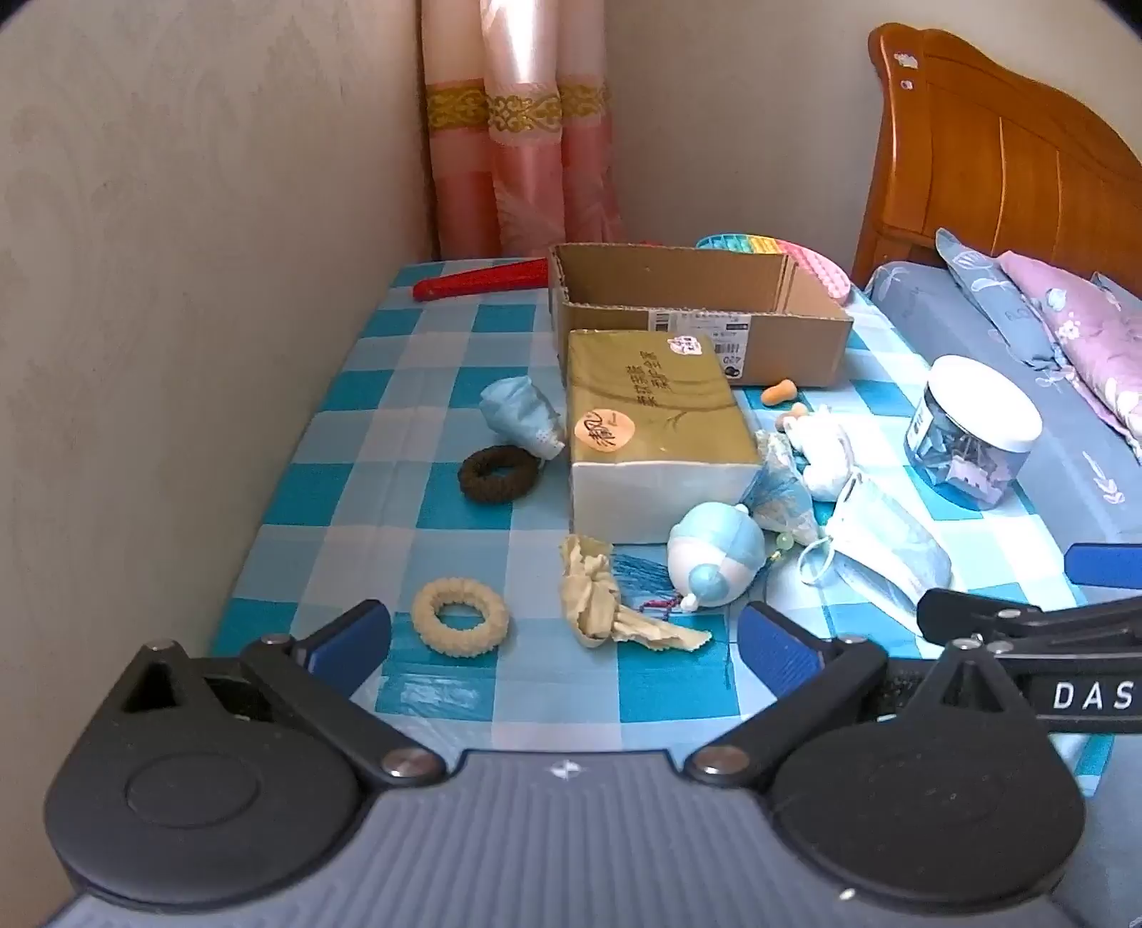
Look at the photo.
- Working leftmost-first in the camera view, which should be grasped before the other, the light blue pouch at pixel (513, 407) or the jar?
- the light blue pouch
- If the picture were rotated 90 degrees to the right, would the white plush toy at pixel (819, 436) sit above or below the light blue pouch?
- below
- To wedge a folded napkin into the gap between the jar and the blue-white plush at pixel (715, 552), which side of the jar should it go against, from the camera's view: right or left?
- left
